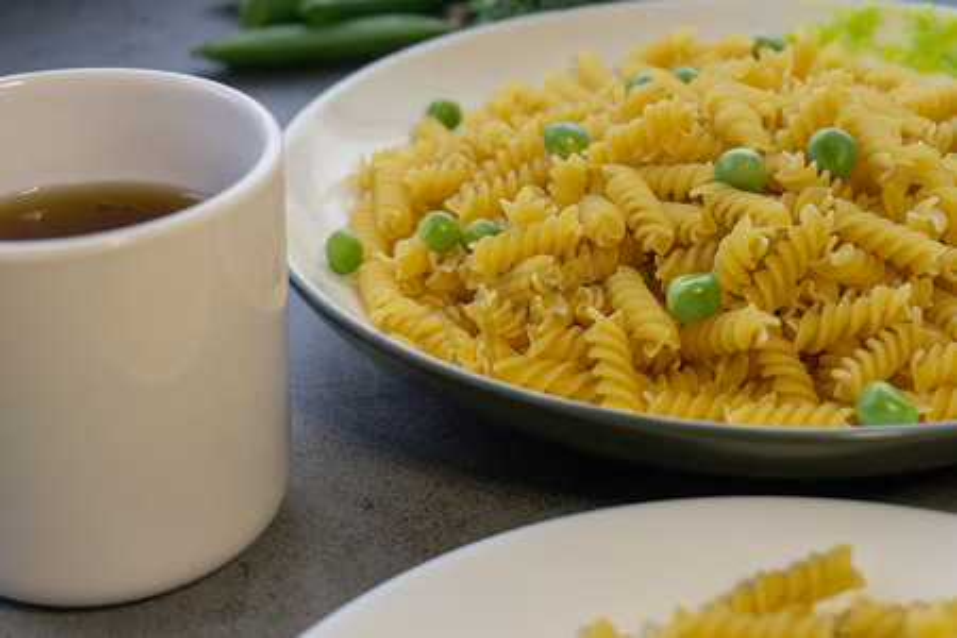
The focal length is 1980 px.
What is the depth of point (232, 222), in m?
0.405
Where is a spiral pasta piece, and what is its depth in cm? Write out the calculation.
Position in the image: (526, 243)
Edge pixels: (473, 262), (579, 224)
Size in pixels = √((579 − 473)² + (262 − 224)²) = 113 px
Physical size ≈ 2.8 cm
Depth = focal length × physical size / size in pixels = 1980 × 2.8 / 113 = 49.1 cm
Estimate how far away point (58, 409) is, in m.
0.401
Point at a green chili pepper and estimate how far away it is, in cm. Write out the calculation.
Position in the image: (324, 41)
Edge pixels: (196, 52), (449, 28)
Size in pixels = √((449 − 196)² + (52 − 28)²) = 254 px
Physical size ≈ 9.7 cm
Depth = focal length × physical size / size in pixels = 1980 × 9.7 / 254 = 75.6 cm
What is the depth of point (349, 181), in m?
0.570
